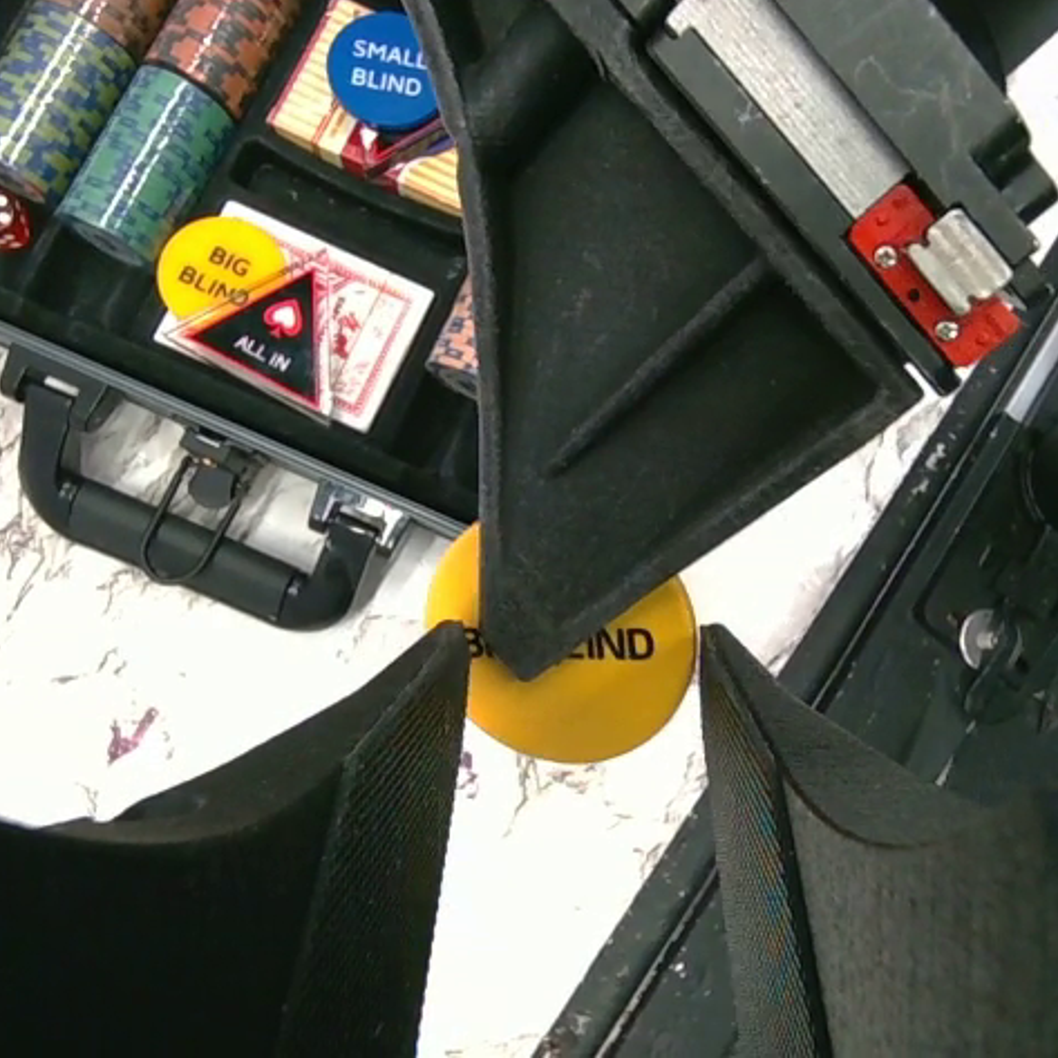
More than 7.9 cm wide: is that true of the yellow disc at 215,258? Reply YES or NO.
NO

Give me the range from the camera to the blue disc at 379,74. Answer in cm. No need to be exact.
Depth: 35 cm.

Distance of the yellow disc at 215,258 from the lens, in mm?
The yellow disc at 215,258 sits about 343 mm away.

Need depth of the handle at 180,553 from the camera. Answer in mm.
Its depth is about 339 mm.

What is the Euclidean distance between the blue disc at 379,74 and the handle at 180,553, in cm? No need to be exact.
Just about 20 cm.

